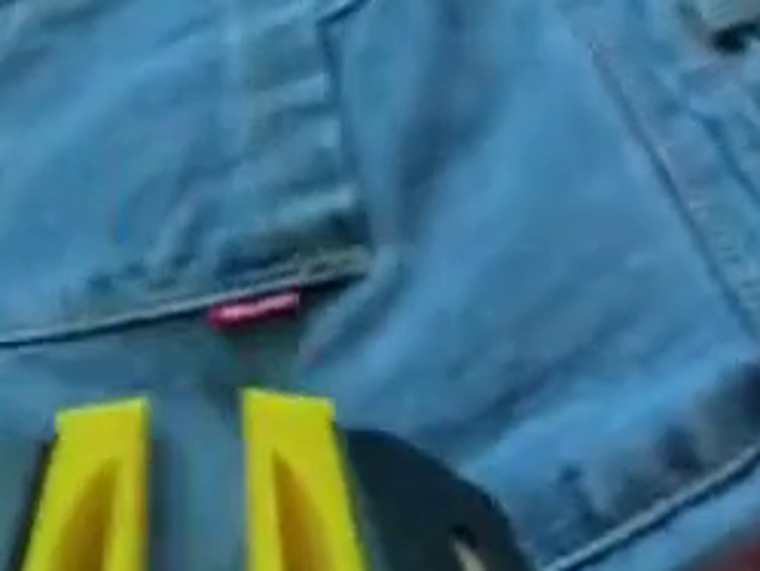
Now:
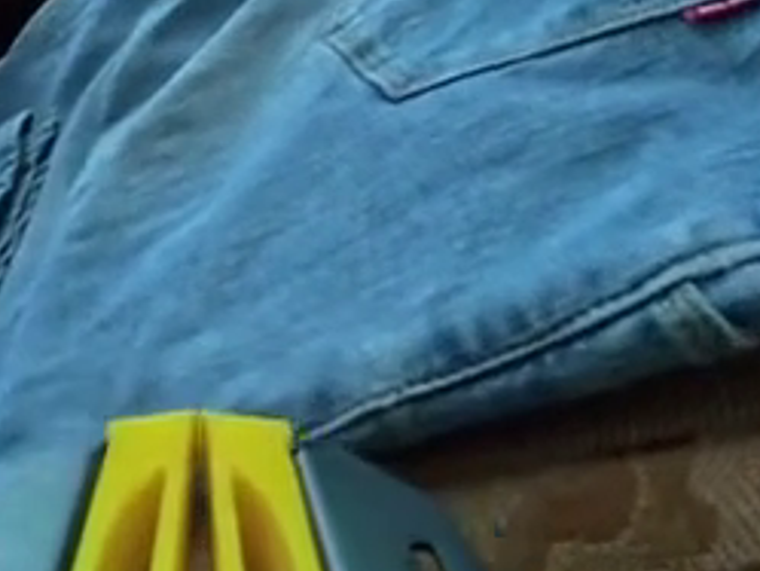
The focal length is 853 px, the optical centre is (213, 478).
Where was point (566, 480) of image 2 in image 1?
out of view
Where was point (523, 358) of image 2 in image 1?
out of view
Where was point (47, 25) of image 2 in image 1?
out of view
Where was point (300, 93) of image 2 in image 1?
out of view
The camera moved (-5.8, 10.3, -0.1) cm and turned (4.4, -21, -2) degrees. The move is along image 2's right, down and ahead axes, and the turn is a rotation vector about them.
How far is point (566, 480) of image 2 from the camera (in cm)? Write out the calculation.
Same point in image 1: out of view, so can't triangulate
Depth by eye ≈ 18.9 cm
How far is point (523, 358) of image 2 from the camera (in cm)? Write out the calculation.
Same point in image 1: out of view, so can't triangulate
Depth by eye ≈ 17.7 cm
